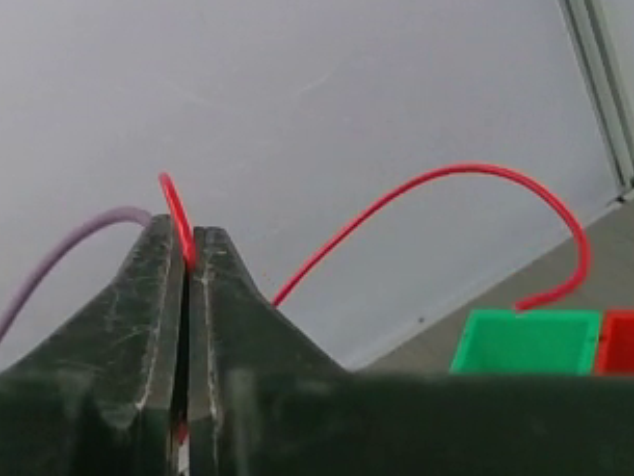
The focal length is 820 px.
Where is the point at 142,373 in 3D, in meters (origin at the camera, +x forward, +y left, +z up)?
(0.078, 0.017, -0.013)

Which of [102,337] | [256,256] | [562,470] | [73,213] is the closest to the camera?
[562,470]

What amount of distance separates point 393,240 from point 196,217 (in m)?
0.241

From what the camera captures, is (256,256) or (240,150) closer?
(240,150)

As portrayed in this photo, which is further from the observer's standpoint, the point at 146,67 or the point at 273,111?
the point at 273,111

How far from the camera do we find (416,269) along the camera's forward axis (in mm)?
997

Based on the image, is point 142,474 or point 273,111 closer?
point 142,474

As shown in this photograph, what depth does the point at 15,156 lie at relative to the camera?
0.765 m

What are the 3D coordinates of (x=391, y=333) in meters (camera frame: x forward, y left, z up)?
(1.018, -0.086, -0.112)

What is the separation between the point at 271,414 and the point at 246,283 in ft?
0.240

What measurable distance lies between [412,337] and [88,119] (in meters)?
0.429

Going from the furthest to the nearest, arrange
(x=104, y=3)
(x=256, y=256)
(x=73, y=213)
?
(x=256, y=256)
(x=73, y=213)
(x=104, y=3)

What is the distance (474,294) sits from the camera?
0.968 metres

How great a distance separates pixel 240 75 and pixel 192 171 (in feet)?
0.366

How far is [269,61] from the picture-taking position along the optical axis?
0.825 m

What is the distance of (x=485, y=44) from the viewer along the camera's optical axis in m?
0.914

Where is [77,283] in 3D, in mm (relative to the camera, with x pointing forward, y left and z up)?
(844, 252, -49)

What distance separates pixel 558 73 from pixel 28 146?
0.601m

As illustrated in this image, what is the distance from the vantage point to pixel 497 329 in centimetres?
80.9

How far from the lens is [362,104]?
2.909 feet

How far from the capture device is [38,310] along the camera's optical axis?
0.840 m

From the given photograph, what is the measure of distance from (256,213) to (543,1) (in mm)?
396

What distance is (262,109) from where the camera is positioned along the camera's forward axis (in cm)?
84.4
